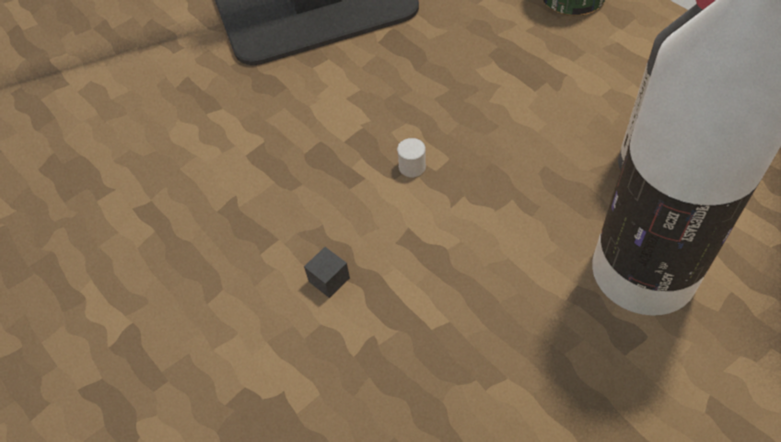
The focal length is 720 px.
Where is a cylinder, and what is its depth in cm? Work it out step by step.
Position in the image: (412, 157)
Opposite edges: (411, 138), (411, 176)
Size in the image = 176 - 138 = 38 px
Physical size: about 3.6 cm
Distance = focal length * physical size / size in the image = 720 * 3.6 / 38 = 68.2 cm
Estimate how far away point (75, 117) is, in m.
0.768
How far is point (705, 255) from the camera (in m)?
0.524
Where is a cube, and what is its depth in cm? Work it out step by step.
Position in the image: (327, 272)
Opposite edges: (313, 257), (341, 285)
Size in the image = sqrt((341 - 313)^2 + (285 - 257)^2) = 40 px
Physical size: about 3.4 cm
Distance = focal length * physical size / size in the image = 720 * 3.4 / 40 = 61.2 cm
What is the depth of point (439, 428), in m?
0.552
